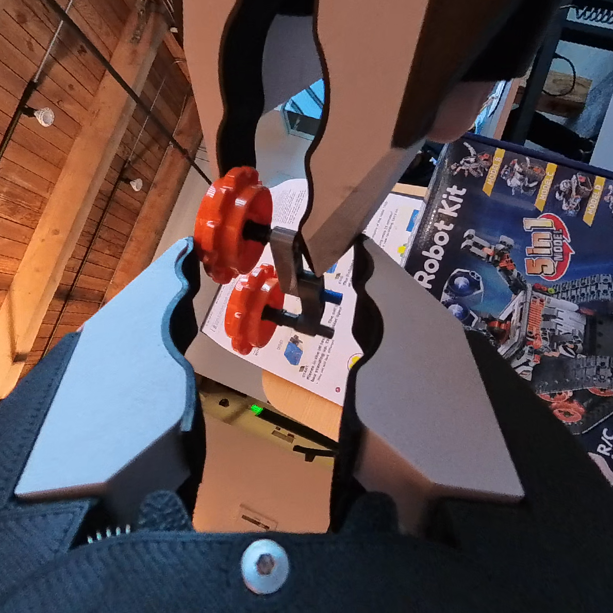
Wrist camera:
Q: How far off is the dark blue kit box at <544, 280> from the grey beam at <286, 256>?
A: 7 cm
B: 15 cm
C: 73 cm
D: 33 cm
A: D
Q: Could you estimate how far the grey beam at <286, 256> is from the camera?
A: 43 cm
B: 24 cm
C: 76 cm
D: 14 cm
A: D
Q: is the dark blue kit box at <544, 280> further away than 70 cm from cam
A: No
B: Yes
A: A
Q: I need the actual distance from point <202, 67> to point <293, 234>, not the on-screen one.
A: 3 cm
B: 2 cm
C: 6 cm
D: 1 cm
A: C
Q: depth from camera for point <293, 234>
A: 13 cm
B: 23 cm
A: A
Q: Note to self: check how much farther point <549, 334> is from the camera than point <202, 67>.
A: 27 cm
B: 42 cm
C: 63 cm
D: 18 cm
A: A
